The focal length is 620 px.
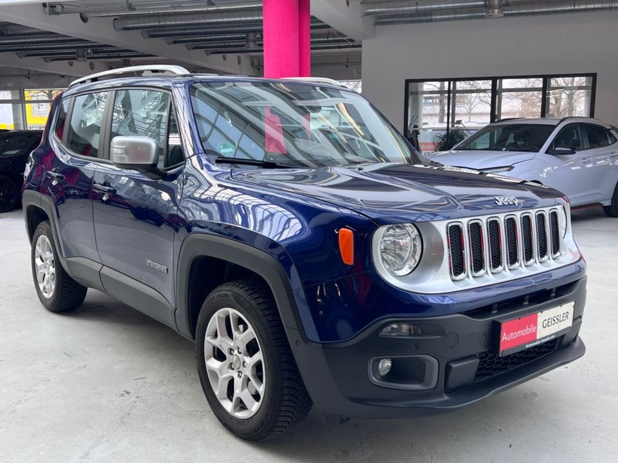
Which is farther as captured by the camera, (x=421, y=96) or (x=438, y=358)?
(x=421, y=96)

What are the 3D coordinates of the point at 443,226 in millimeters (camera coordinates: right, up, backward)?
(519, 21, -2373)

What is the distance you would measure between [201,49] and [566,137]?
562 inches

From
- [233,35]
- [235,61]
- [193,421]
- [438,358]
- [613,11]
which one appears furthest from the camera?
[235,61]

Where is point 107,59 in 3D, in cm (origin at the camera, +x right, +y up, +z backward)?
(-795, 679, -2430)

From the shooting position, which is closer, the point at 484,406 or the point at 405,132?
the point at 484,406

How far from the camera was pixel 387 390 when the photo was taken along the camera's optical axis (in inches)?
90.1

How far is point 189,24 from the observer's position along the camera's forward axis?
46.6 feet

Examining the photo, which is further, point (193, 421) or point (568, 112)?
point (568, 112)

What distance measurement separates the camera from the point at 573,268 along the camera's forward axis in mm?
2807

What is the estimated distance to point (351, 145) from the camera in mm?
3514

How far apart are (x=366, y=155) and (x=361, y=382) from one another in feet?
5.18

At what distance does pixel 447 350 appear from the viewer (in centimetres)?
226

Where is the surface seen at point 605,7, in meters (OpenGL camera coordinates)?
(6.02, 4.56, -12.52)

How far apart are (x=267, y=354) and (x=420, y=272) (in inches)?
27.0

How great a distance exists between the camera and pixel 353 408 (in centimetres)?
229

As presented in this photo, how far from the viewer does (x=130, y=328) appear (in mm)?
4371

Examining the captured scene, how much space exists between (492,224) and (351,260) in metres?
0.69

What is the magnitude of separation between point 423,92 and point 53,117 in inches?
485

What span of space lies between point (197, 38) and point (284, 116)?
49.7 ft

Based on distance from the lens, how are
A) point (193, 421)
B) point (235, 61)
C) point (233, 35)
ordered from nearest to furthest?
point (193, 421)
point (233, 35)
point (235, 61)

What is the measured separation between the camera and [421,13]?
553 inches

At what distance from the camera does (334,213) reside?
91.4 inches
